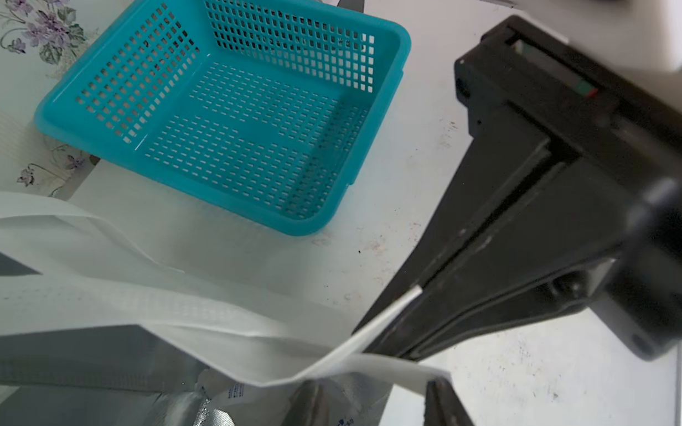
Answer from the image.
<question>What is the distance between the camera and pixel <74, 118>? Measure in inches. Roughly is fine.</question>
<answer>17</answer>
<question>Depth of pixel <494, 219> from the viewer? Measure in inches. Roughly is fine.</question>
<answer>4</answer>
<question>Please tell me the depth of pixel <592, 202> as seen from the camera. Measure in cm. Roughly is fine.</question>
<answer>8</answer>
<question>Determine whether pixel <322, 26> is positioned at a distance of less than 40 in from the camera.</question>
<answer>Yes.</answer>
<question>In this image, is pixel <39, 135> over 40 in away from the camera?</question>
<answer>No.</answer>
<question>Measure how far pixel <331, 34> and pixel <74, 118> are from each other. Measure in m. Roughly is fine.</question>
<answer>0.31</answer>
